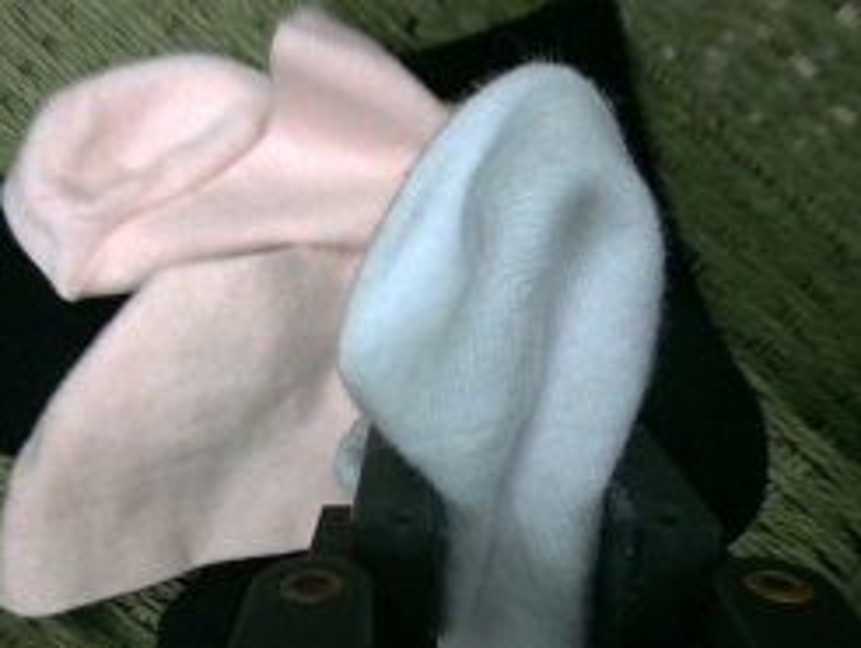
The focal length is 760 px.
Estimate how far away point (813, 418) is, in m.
0.202
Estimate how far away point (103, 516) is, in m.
0.181
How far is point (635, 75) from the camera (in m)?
0.193
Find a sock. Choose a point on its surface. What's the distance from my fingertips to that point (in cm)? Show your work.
Where the fingertips would meet: pixel (492, 464), depth: about 11.2 cm
Sock: pixel (204, 183), depth: about 18.4 cm
Ahead = object depth - fingertip depth = 18.4 - 11.2 = 7.2 cm
Right of the fingertips: about -6.4 cm
Down from the fingertips: about -6.4 cm
Distance = sqrt(ahead^2 + right^2 + down^2) = sqrt(7.2^2 + (-6.4)^2 + (-6.4)^2) = 11.6 cm
